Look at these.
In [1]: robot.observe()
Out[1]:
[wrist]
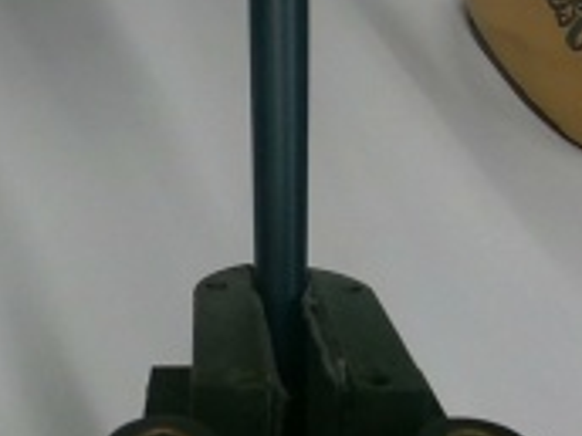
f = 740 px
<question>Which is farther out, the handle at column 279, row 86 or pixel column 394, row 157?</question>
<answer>pixel column 394, row 157</answer>
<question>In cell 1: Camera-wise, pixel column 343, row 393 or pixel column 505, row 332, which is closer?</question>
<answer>pixel column 343, row 393</answer>
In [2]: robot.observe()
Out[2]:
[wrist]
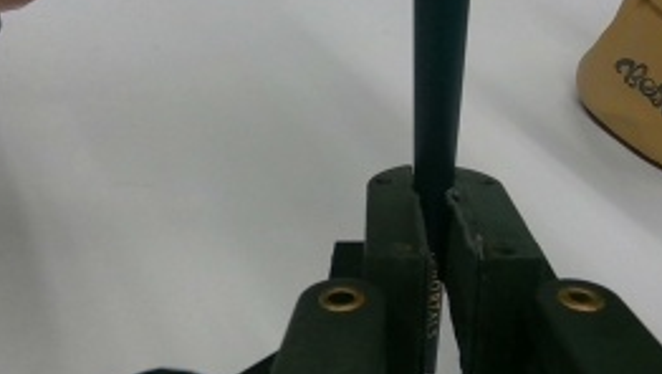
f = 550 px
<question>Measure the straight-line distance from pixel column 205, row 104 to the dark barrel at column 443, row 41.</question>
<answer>roughly 187 mm</answer>
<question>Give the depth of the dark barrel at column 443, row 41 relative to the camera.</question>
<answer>roughly 70 mm</answer>
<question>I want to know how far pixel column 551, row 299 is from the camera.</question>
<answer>roughly 66 mm</answer>
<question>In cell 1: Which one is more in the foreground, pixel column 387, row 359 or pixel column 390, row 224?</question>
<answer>pixel column 387, row 359</answer>
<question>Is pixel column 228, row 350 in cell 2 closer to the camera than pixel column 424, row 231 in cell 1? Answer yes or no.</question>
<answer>yes</answer>
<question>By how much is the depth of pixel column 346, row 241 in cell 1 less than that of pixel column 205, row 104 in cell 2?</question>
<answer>60 mm</answer>
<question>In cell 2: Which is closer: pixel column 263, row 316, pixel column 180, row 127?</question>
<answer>pixel column 263, row 316</answer>
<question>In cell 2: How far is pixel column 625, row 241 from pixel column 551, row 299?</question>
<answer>roughly 145 mm</answer>
